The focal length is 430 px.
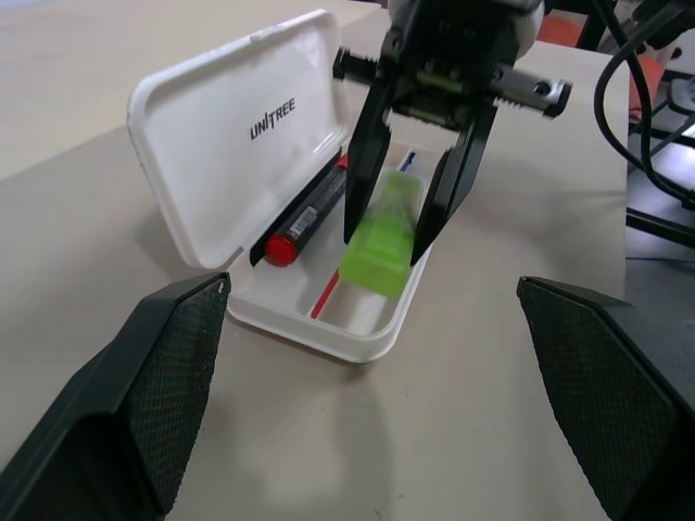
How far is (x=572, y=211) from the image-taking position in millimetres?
304

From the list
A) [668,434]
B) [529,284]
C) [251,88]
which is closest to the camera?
[668,434]

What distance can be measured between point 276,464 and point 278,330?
0.198 feet

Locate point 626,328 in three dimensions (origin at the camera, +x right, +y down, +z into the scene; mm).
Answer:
(45, 11, 69)

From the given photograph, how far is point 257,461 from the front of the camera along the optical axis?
16.0 cm

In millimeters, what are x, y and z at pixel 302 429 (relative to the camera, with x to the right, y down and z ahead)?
(-18, 67, 172)

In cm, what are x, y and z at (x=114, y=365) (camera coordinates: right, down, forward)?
(-3.4, 1.5, 6.2)

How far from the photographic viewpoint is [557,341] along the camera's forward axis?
0.086 metres

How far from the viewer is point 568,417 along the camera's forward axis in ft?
0.264

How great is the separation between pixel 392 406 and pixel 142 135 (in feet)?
0.483

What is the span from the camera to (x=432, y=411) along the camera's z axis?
0.596ft

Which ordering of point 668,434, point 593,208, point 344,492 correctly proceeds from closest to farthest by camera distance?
1. point 668,434
2. point 344,492
3. point 593,208

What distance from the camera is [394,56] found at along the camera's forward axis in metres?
0.183

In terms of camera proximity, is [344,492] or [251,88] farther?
[251,88]

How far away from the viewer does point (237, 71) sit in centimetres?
20.3

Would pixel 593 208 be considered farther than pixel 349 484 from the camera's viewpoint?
Yes

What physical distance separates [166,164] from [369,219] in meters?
0.089

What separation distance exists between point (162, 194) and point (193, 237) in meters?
0.026

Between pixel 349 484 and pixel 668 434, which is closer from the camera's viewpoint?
pixel 668 434

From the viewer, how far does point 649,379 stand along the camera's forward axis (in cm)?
6.1

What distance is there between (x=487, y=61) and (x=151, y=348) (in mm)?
172

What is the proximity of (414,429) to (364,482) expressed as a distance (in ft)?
0.100

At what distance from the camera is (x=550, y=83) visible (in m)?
0.179
